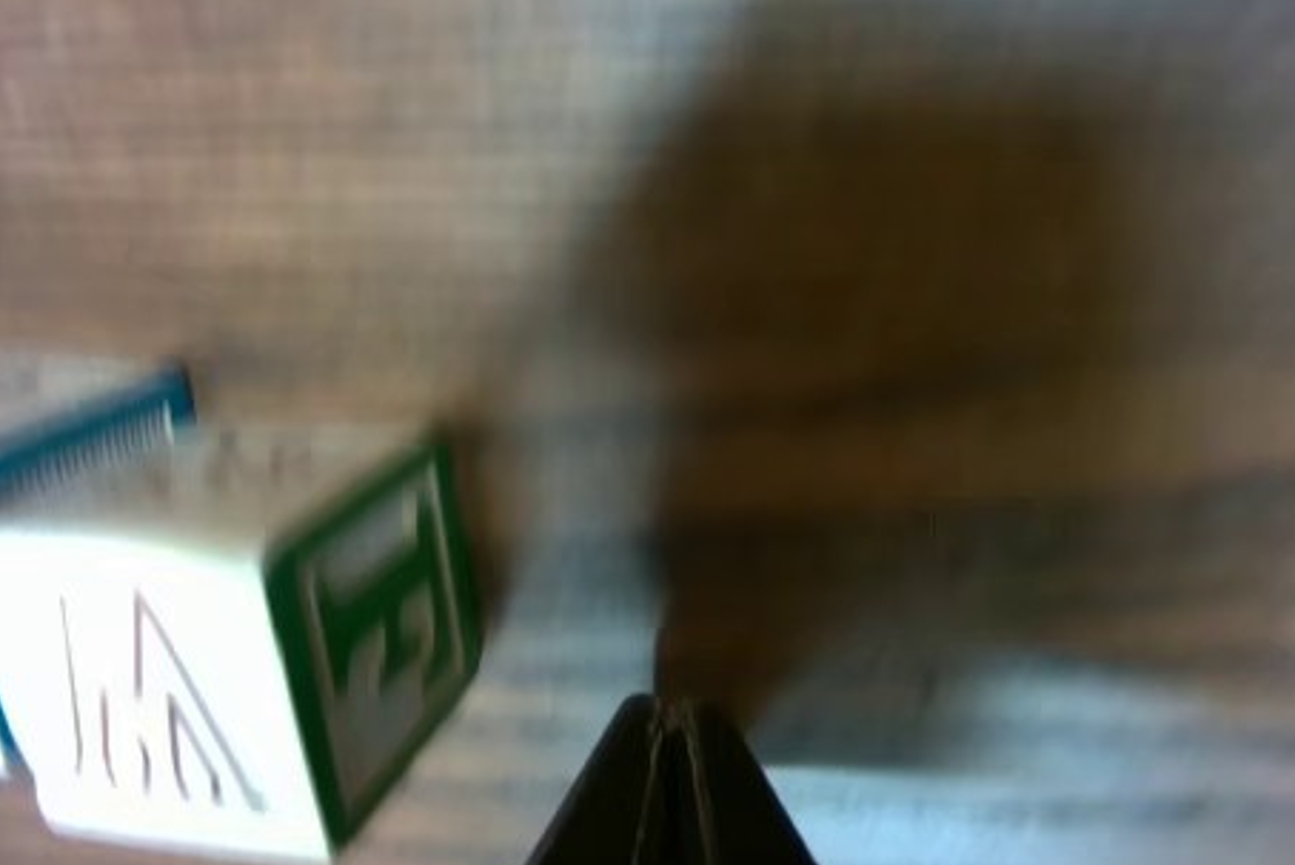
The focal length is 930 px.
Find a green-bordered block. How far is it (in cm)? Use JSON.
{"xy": [223, 612], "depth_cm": 6.9}
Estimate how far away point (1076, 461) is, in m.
0.080
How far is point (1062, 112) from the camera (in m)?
0.071
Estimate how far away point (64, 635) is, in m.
0.073
